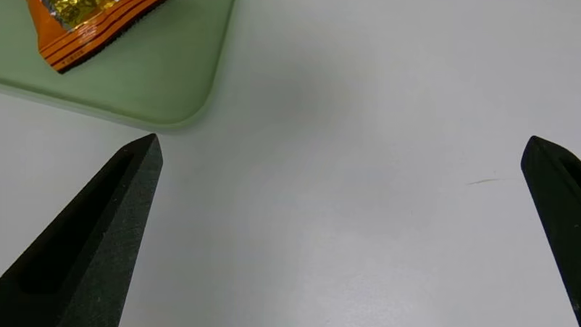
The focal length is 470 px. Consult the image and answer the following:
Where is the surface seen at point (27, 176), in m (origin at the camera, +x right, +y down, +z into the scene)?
(-0.185, 0.009, 0.333)

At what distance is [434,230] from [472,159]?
0.189 feet

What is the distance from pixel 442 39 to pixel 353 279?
183 millimetres

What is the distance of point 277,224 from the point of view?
1.082ft

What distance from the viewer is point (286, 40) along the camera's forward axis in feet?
1.107

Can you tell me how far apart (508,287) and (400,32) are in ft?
0.646

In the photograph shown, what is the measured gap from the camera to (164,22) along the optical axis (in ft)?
1.104

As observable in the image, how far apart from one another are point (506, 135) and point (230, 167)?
0.197 metres

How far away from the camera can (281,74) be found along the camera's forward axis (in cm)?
33.6

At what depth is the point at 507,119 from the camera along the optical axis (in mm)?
333

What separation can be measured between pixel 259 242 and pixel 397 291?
0.336ft

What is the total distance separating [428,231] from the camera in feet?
1.079

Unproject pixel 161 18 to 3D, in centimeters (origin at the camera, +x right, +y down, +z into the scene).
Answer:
(-9.2, -10.3, 33.6)

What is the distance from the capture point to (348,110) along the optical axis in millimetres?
334

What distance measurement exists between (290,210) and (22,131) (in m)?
0.197

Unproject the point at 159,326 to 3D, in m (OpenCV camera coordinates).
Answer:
(-0.092, 0.114, 0.327)

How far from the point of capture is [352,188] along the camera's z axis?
1.086ft

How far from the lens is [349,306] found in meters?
0.326
